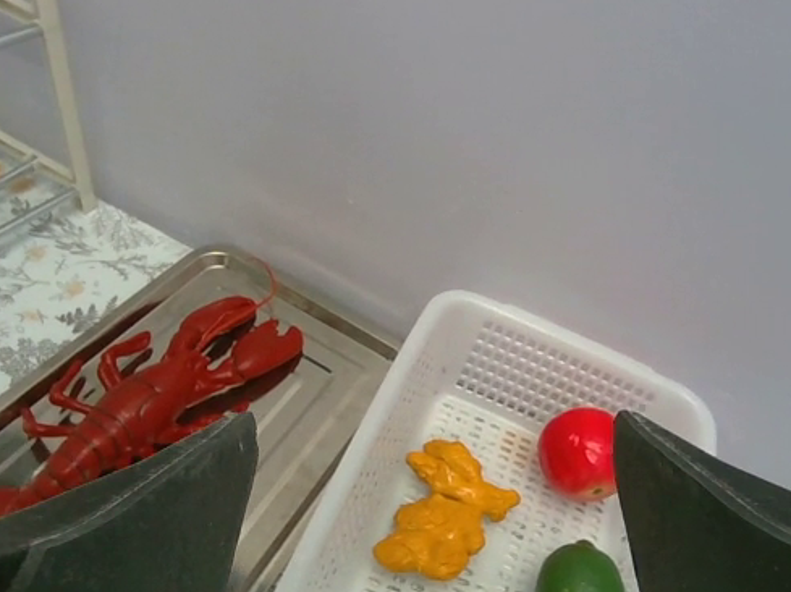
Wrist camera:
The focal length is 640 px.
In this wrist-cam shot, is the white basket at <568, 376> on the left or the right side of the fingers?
Right, as far as I can tell.
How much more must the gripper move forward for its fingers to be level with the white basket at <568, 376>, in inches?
Estimated 10.4 in.
